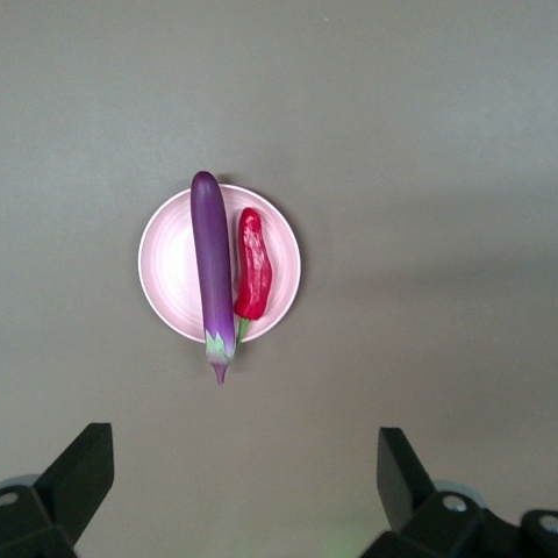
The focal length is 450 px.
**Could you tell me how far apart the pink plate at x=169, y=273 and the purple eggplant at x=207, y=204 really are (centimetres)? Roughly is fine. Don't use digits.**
twelve centimetres

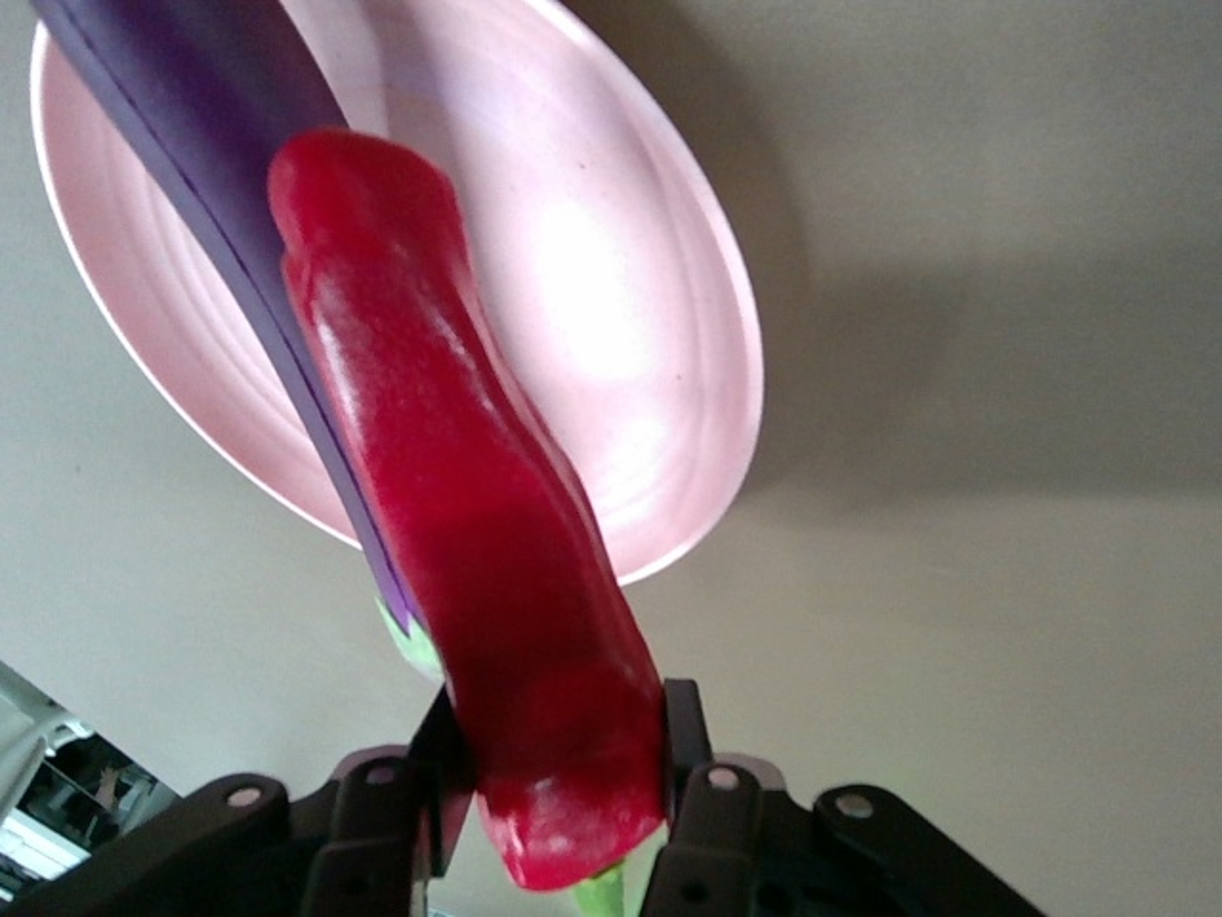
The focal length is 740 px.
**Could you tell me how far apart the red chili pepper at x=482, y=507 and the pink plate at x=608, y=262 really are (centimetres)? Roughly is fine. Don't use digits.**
nine centimetres

